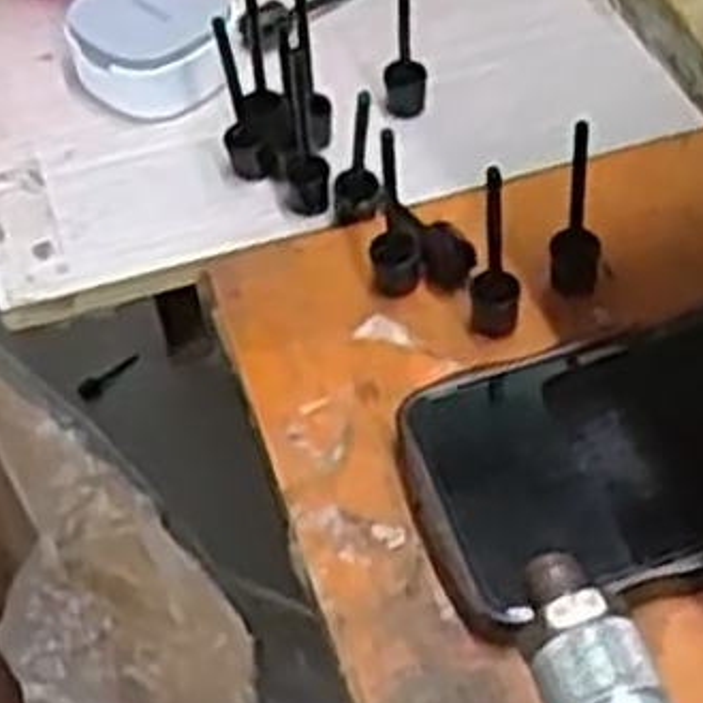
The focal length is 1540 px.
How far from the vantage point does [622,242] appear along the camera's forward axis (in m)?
0.469

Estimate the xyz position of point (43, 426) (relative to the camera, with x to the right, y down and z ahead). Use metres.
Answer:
(-0.154, 0.037, 0.788)

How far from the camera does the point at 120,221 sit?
0.512 metres

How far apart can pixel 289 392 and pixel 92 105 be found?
150mm

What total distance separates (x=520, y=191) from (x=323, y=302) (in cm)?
7.4

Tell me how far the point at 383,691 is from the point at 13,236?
0.657 ft

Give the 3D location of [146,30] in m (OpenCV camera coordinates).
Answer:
(-0.070, -0.109, 0.522)

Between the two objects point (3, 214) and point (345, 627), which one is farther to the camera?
point (3, 214)

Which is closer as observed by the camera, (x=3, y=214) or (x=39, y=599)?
(x=3, y=214)

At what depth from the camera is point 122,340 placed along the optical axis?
135.5 cm

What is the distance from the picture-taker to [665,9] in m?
0.356

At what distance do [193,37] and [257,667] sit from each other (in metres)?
0.299

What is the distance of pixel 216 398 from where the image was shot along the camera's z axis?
4.539ft

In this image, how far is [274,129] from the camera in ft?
1.645

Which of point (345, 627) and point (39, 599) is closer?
point (345, 627)

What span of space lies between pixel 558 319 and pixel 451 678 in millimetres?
122

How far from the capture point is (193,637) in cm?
72.3

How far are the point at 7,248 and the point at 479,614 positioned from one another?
0.663 feet

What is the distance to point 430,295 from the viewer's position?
0.470 m

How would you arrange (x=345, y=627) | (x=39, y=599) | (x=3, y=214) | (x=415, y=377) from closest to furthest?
1. (x=345, y=627)
2. (x=415, y=377)
3. (x=3, y=214)
4. (x=39, y=599)

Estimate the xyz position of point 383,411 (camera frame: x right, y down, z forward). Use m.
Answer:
(0.009, 0.017, 0.445)

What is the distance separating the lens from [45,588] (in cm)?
76.3

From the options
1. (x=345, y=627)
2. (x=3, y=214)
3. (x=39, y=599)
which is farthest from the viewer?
(x=39, y=599)
